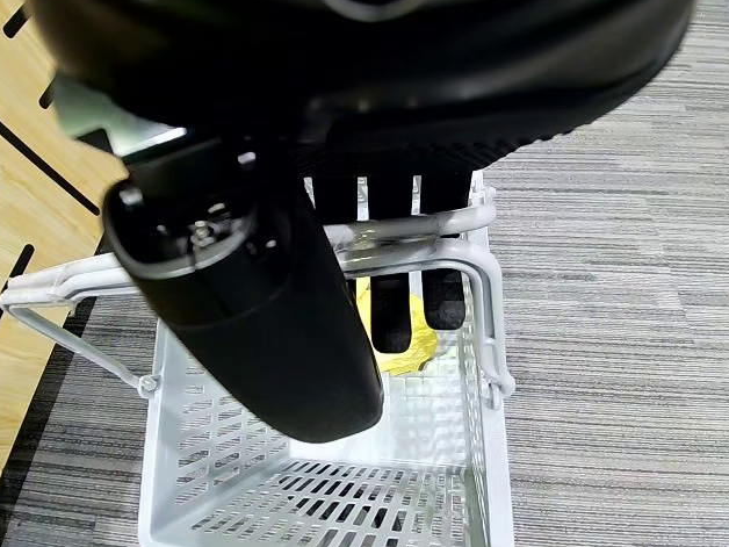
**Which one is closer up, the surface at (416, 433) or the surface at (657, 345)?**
The surface at (416, 433).

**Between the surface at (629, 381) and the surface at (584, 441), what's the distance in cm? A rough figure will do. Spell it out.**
Fourteen centimetres.

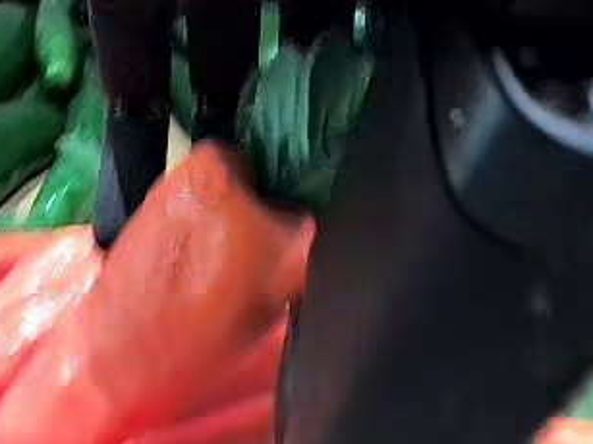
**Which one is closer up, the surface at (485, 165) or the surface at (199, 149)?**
The surface at (485, 165).

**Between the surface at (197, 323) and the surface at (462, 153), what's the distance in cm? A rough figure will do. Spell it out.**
Six centimetres.

